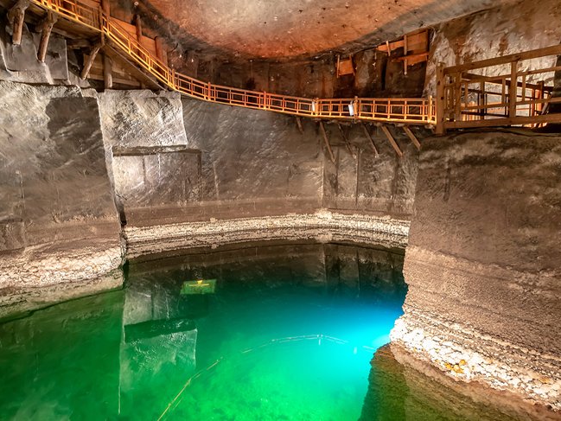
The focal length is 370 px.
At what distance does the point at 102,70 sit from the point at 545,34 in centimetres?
1384

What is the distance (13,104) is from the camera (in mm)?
9139

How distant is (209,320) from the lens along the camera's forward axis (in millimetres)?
8639

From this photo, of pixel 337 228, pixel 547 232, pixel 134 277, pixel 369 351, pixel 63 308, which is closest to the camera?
pixel 547 232

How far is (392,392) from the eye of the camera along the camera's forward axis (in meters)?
5.62

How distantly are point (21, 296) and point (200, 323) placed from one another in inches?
179

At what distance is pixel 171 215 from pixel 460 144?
11217 millimetres

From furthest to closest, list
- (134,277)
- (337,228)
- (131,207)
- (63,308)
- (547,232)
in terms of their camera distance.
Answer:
(337,228), (131,207), (134,277), (63,308), (547,232)

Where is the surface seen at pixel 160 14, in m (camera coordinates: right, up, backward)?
(-4.40, 7.17, -13.43)

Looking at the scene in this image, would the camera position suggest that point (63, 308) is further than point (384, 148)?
No

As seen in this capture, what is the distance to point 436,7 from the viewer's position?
12.2m

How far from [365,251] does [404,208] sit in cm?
280

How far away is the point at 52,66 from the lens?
432 inches

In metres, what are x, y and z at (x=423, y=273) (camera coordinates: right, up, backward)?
(2.34, -1.04, -6.13)

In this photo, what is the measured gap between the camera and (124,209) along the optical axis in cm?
1349

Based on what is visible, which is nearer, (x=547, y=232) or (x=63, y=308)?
(x=547, y=232)

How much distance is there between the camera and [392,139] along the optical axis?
14286 mm

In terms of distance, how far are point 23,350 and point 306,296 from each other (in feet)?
20.8

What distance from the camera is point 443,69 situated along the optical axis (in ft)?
19.1

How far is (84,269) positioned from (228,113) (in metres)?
7.92

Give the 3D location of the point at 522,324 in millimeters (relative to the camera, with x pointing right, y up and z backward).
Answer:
(3255, -1537, -5044)

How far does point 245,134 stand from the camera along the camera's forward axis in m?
15.4

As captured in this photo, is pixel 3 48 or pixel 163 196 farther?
pixel 163 196
